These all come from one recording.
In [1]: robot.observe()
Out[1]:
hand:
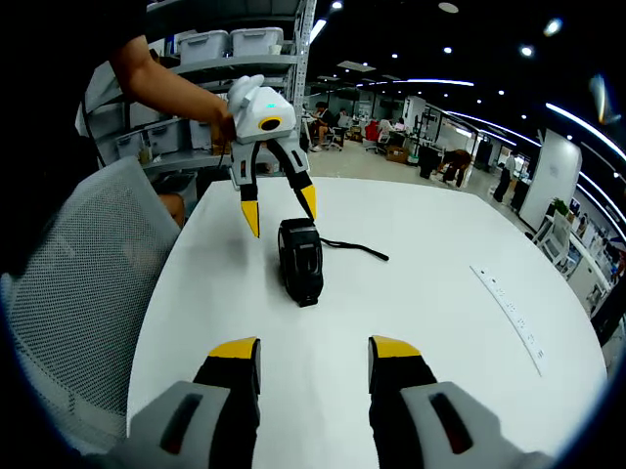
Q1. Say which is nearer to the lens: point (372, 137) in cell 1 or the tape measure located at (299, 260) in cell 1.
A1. The tape measure located at (299, 260) in cell 1.

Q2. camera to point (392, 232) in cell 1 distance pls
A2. 41.4 centimetres.

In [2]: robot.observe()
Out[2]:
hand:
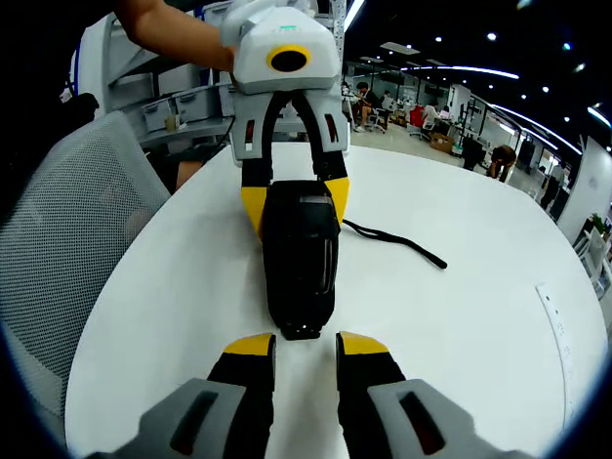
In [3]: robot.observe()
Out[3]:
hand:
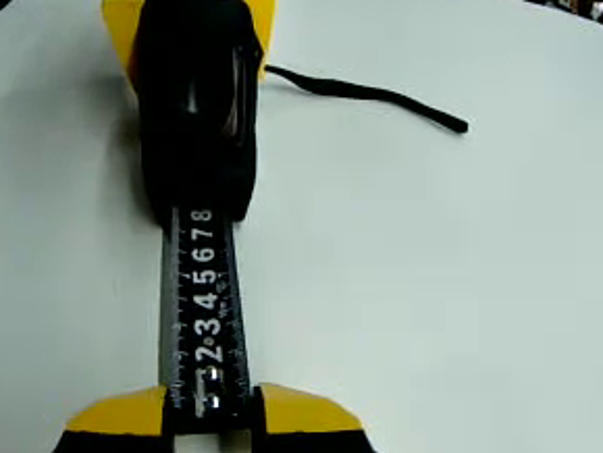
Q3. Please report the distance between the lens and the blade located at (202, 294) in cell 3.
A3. 14.3 centimetres.

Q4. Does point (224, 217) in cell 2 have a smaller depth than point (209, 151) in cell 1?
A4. Yes.

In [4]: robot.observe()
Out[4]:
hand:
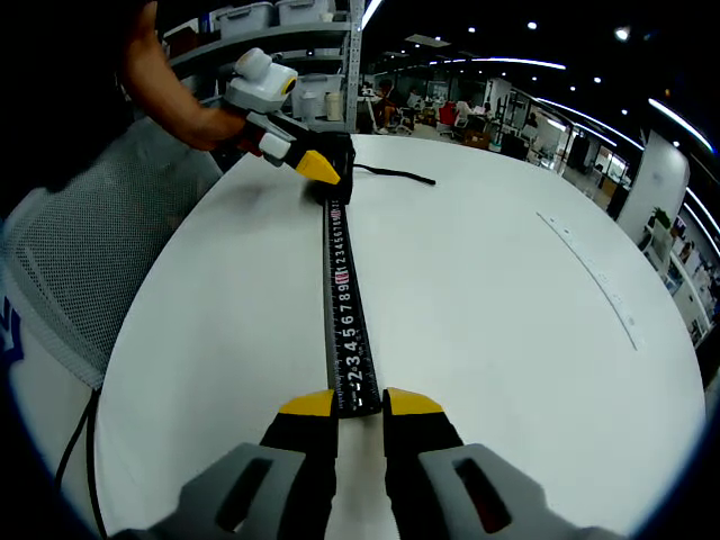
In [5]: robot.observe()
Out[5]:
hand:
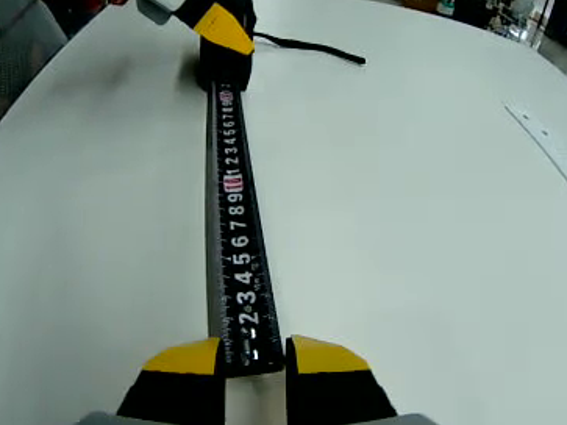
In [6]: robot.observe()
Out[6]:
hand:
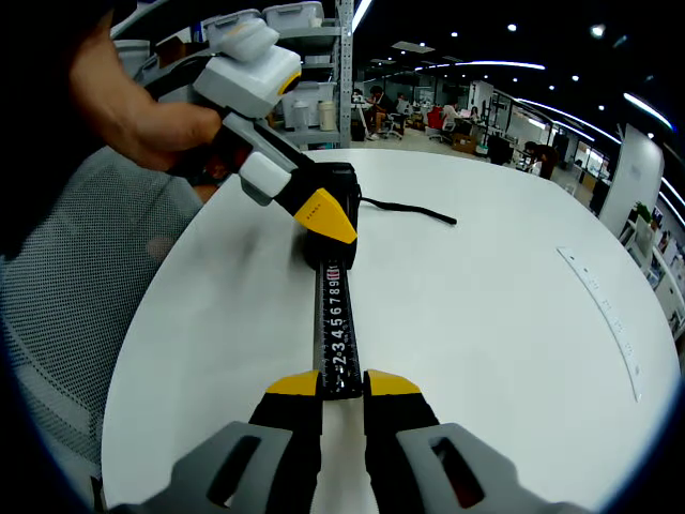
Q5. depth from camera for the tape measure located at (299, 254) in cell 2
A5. 10.5 centimetres.

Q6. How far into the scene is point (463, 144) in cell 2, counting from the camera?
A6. 323.9 centimetres.

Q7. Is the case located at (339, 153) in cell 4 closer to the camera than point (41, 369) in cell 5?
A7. No.

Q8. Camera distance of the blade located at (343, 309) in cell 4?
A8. 15.7 centimetres.

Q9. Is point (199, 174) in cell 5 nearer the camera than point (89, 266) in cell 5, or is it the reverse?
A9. Point (89, 266) in cell 5.

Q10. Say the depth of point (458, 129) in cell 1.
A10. 421.3 centimetres.

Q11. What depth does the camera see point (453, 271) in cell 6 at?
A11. 20.8 centimetres.

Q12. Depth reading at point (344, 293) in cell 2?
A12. 16.4 centimetres.

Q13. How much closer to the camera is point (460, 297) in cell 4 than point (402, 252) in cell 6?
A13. 3.9 centimetres.

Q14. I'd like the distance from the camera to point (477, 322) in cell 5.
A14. 15.6 centimetres.

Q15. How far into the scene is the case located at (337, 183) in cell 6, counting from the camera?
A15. 17.5 centimetres.

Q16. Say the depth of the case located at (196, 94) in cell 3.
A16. 14.7 centimetres.

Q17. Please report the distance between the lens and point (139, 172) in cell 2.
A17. 23.8 centimetres.

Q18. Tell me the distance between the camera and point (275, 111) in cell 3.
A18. 24.3 centimetres.

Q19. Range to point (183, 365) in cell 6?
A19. 12.6 centimetres.

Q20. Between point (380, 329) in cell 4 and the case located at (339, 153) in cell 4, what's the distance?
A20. 20.2 centimetres.

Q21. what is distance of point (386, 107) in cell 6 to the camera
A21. 366.1 centimetres.

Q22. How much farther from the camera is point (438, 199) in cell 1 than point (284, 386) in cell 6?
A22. 54.6 centimetres.

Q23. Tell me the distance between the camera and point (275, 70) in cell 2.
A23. 11.3 centimetres.

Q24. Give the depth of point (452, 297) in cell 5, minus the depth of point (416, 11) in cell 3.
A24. -25.8 centimetres.

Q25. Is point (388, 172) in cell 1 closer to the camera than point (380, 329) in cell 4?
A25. No.

